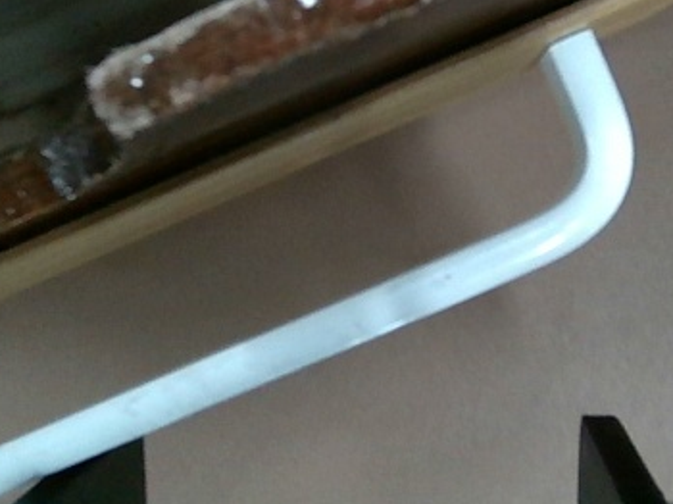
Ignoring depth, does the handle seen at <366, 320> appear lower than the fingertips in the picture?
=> no
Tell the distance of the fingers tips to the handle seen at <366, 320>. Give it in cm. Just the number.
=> 6.7
